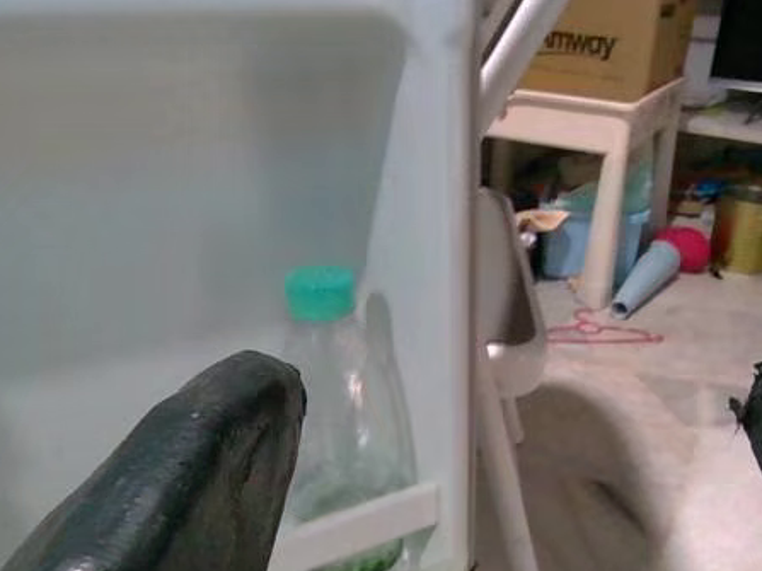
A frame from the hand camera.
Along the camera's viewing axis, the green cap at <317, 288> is 30 centimeters out.
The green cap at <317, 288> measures 3 centimeters across.
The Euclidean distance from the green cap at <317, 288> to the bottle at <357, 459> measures 12 centimeters.
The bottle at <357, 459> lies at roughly 38 centimeters from the camera.
